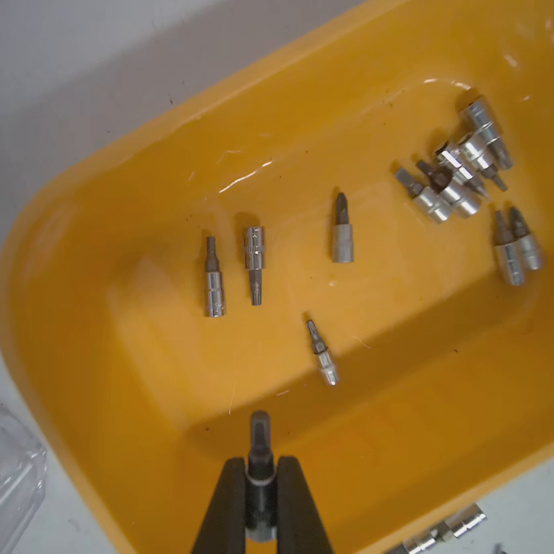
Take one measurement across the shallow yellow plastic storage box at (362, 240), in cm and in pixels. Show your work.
Real size ≈ 17.3 cm
Endpoints: (263, 60), (496, 484)
Size in the image = √((496 - 263)² + (484 - 60)²) = 484 px
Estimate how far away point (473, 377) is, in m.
0.17
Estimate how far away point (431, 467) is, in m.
0.14
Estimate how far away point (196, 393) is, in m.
0.18
